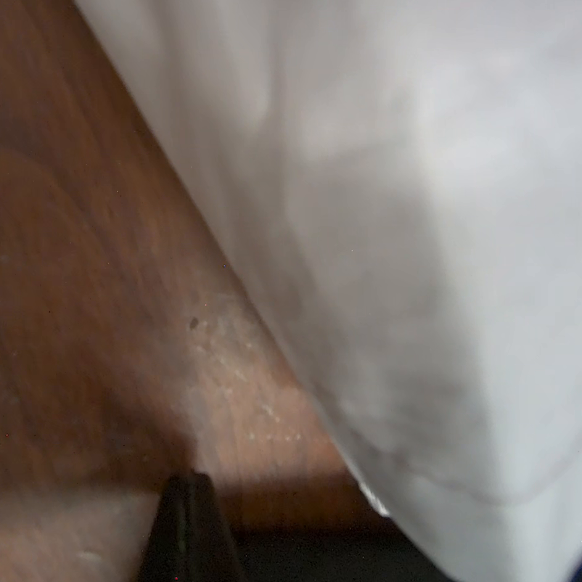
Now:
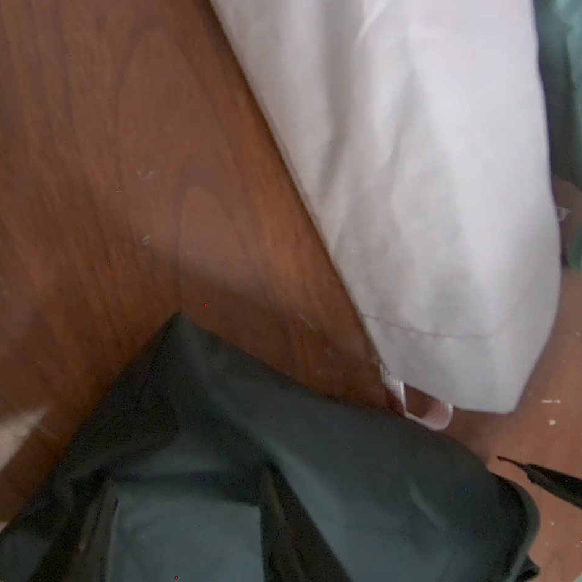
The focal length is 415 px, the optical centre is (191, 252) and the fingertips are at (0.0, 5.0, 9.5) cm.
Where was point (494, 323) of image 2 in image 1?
[518, 482]
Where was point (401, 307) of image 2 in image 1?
[341, 399]
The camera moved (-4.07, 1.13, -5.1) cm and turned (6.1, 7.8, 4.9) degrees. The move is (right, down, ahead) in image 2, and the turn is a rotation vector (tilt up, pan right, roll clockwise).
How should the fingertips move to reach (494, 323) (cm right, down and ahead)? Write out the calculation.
In image 1: (518, 482)
Lens distortion: small
Corrected for the turn = (518, 482) rotated by (-6.1, -7.8, -4.9) degrees = (470, 491)
Parallax in y = 491 − 323 = 168 px
Pixels from centre = 491 − 252 = 239 px
Depth = (focal length × move down − pixels from centre × move ahead) / parallax = (415 × 1.13 − 239 × (-5.1)) / 168 = (468.95 − (-1218.9)) / 168 = 1687.85 / 168 = 10.0 cm
Right of the camera = (x − centre x) × depth / focal length = (494 − 191) × 10.0 / 415 = 7.3 cm
Down from the camera = (y − centre y) × depth / focal length = (323 − 252) × 10.0 / 415 = 1.7 cm
From the fingertips = (right, down, depth) − fingertips = (7.3, 1.7, 10.0) − (0.0, 5.0, 9.5) = (7.3, -3.3, 0.5) cm
Would closing now pinch that exact spot? no
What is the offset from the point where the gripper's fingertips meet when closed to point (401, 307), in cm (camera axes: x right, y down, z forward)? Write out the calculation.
In image 1: (341, 399)
Lens distortion: small
Corrected for the turn = (341, 399) rotated by (-6.1, -7.8, -4.9) degrees = (298, 432)
Parallax in y = 432 − 307 = 125 px
Pixels from centre = 432 − 252 = 180 px
Depth = (focal length × move down − pixels from centre × move ahead) / parallax = (415 × 1.13 − 180 × (-5.1)) / 125 = (468.95 − (-918)) / 125 = 1386.95 / 125 = 11.1 cm
Right of the camera = (x − centre x) × depth / focal length = (401 − 191) × 11.1 / 415 = 5.6 cm
Down from the camera = (y − centre y) × depth / focal length = (307 − 252) × 11.1 / 415 = 1.5 cm
From the fingertips = (right, down, depth) − fingertips = (5.6, 1.5, 11.1) − (0.0, 5.0, 9.5) = (5.6, -3.5, 1.6) cm
Would closing now pinch that exact spot? no
